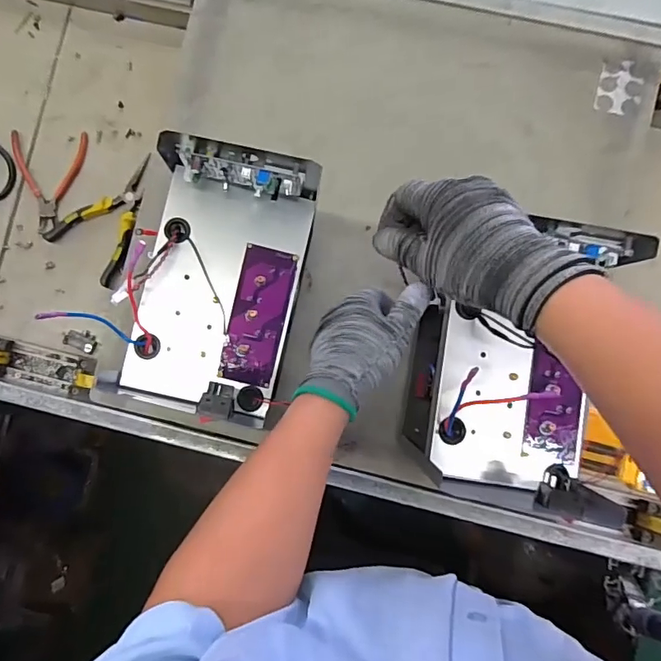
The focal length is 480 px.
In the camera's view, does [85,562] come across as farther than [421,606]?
Yes

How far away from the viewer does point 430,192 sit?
13.94 inches

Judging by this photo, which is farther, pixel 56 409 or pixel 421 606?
pixel 56 409

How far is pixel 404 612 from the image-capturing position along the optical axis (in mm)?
342

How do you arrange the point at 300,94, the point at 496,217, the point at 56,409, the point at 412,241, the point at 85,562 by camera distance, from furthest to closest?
the point at 85,562
the point at 300,94
the point at 56,409
the point at 412,241
the point at 496,217

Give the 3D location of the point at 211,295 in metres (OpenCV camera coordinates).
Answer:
(-0.122, -0.033, 0.471)

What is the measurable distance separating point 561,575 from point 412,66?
0.873m

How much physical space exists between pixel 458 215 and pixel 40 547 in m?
1.309

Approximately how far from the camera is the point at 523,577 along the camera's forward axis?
947mm

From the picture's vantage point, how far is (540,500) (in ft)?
1.428

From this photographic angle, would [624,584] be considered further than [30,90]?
No

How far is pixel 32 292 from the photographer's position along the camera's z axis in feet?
2.127

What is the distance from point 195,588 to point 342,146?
0.553 m

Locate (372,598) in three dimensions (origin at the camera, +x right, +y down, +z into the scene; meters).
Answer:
(0.029, 0.203, 0.365)

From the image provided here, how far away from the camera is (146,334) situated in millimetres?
446

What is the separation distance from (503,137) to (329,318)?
35.9 cm

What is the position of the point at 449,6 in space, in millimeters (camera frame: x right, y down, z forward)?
(144, -409, 656)

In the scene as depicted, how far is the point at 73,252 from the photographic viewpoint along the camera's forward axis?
26.11 inches

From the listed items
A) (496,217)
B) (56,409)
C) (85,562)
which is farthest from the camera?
(85,562)

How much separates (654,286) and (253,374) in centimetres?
59.6

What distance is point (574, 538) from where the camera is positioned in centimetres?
59.6

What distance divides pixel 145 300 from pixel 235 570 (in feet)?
0.876

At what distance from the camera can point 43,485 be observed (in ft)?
3.785
